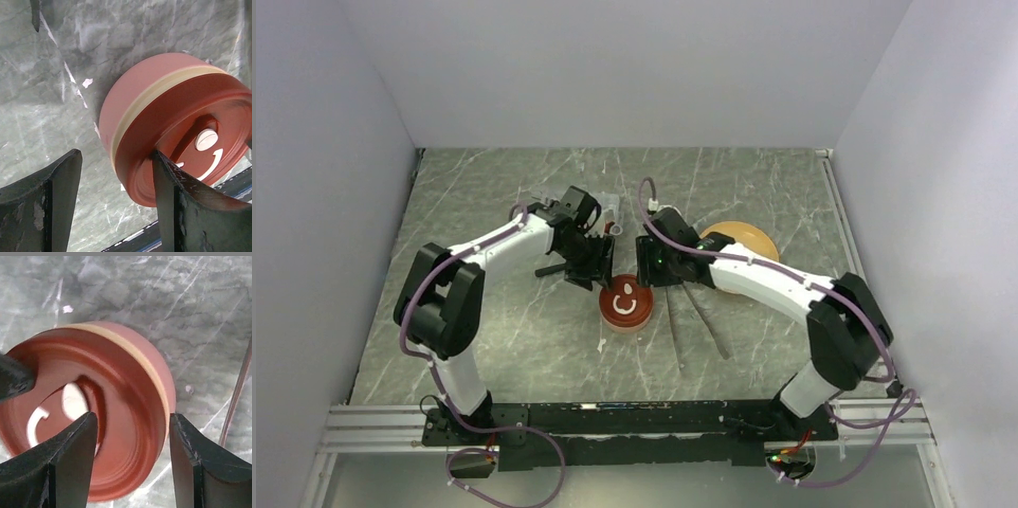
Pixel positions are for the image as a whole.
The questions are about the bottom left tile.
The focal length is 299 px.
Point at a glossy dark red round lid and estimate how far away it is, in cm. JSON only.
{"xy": [54, 355], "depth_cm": 16.6}
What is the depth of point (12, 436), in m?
0.20
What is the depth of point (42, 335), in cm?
16.7
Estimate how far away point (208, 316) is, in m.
0.20
